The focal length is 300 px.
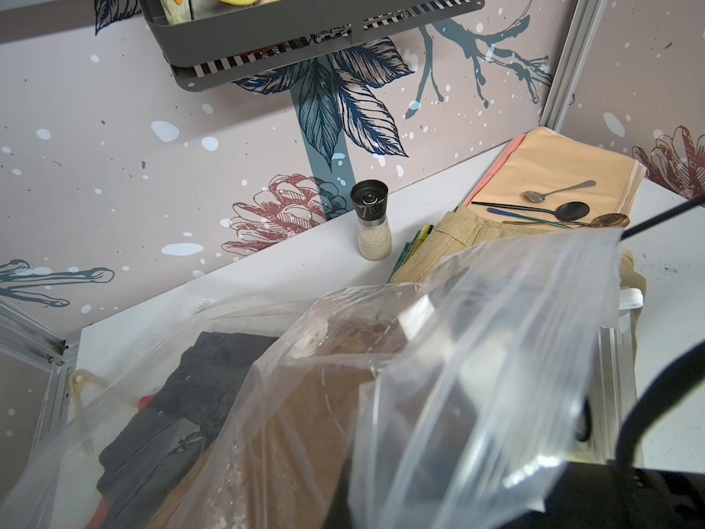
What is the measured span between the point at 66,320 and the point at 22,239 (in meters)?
0.17

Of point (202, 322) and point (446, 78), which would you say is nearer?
point (202, 322)

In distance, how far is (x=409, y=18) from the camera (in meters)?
0.35

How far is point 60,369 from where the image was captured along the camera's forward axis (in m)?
0.56

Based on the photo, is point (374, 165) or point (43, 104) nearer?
point (43, 104)

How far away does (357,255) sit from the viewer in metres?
0.57

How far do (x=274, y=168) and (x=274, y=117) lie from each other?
0.09 meters

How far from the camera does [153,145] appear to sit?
47.4 centimetres

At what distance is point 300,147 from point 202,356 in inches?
14.79

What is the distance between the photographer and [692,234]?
48.5 cm

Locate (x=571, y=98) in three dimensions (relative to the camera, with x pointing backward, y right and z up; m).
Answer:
(-0.713, 0.562, 0.396)

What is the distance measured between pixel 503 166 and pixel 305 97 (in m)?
0.46

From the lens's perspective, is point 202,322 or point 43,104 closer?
point 43,104

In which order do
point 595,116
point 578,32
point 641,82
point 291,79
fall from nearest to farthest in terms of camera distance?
point 291,79, point 641,82, point 578,32, point 595,116

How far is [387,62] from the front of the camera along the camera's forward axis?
548 millimetres

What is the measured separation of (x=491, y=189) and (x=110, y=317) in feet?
2.56

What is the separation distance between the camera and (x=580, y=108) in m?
0.70

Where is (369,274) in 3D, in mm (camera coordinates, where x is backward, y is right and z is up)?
(-540, 32, -17)

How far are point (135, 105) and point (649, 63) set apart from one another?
36.61 inches

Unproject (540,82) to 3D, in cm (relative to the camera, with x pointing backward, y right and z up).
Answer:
(-72.9, 49.0, 44.3)

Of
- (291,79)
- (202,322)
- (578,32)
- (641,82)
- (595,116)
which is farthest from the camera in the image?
(595,116)

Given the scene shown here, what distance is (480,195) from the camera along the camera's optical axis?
2.006 feet

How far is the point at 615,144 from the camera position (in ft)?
2.17
